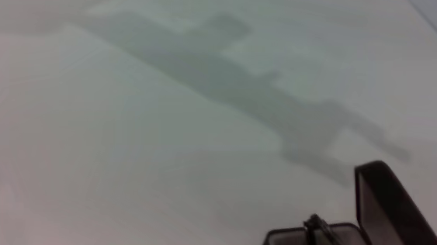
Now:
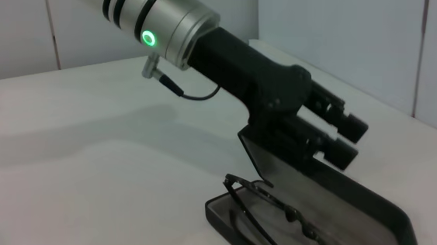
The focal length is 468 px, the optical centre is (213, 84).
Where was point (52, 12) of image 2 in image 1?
out of view
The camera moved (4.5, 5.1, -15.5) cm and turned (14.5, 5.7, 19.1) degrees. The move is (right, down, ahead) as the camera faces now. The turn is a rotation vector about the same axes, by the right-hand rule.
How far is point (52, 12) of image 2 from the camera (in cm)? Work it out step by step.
Same point in image 1: out of view, so can't triangulate
Estimated depth ≈ 81.5 cm
